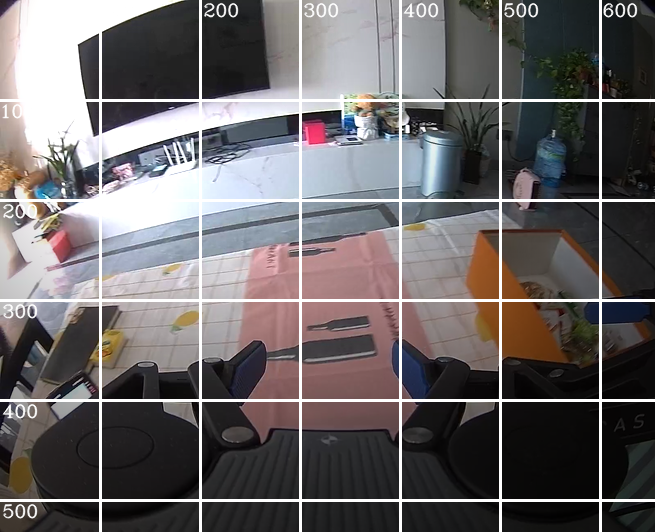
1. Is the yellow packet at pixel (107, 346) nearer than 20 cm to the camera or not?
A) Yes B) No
B
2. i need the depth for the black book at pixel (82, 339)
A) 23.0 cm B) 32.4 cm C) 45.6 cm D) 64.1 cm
C
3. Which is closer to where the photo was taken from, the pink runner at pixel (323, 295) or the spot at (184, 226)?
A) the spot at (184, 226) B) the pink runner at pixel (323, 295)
B
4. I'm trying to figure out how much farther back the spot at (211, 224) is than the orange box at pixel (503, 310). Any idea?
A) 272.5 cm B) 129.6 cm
B
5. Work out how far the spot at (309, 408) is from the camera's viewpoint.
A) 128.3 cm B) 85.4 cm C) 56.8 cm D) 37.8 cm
D
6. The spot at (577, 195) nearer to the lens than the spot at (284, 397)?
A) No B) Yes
A
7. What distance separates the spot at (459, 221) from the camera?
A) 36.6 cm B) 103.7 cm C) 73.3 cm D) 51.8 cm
C
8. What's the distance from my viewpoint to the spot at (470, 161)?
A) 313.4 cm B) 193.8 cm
B
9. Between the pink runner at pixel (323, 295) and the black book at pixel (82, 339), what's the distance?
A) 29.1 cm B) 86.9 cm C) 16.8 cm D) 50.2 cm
D
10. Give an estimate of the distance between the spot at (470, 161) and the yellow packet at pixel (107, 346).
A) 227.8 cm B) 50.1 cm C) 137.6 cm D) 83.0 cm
A
